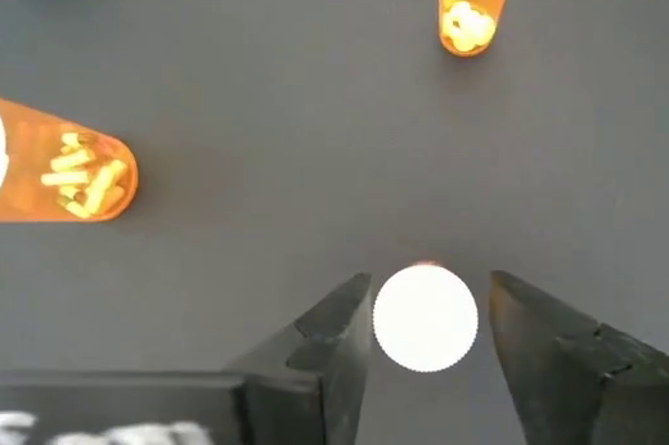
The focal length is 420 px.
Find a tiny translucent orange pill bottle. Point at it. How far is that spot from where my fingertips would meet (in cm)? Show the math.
Where the fingertips would meet: at (429, 286), depth ~ 10.9 cm
Tiny translucent orange pill bottle: at (425, 318), depth ~ 11.1 cm
Forward = object depth - fingertip depth = 11.1 - 10.9 = 0.2 cm
Right of the fingertips ~ -0.1 cm
Down from the fingertips ~ 0.9 cm
Distance = sqrt(forward**2 + right**2 + down**2) = sqrt(0.2**2 + (-0.1)**2 + 0.9**2) = 0.9 cm
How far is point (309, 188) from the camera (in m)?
0.176
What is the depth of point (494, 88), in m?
0.169
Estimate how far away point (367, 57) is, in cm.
17.5
